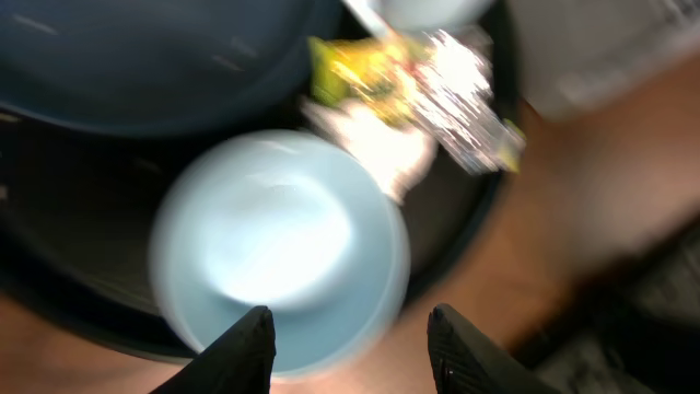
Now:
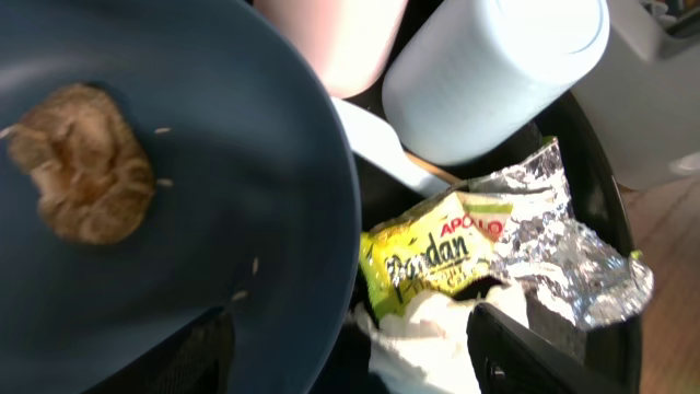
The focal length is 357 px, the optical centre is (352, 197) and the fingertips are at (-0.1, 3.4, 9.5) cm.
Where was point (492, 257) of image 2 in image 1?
[414, 103]
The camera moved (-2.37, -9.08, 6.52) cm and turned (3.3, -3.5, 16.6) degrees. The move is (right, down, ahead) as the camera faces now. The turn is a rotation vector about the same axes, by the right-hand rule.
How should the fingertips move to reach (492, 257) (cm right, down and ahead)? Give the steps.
In image 1: (414, 103)
Lens distortion: small
Without the rotation = (414, 103) rotated by (-3.3, 3.5, -16.6) degrees = (409, 107)
Parallax in y = 107 - 257 = -150 px
Pixels from centre = 107 - 197 = -90 px
Depth = (focal length · move down - pixels from centre · move ahead) / parallax = (357 · (-9.08) - (-90) · 6.52) / (-150) = (-3241.56 - (-586.8)) / (-150) = -2654.76 / (-150) = 17.7 cm
Right of the camera = (x - centre x) · depth / focal length = (492 - 352) · 17.7 / 357 = 6.9 cm
Down from the camera = (y - centre y) · depth / focal length = (257 - 197) · 17.7 / 357 = 3.0 cm
Offset = (right, down, depth) - fingertips = (6.9, 3.0, 17.7) - (-0.1, 3.4, 9.5) = (7.0, -0.4, 8.2) cm
Would closing now pinch that exact spot? no
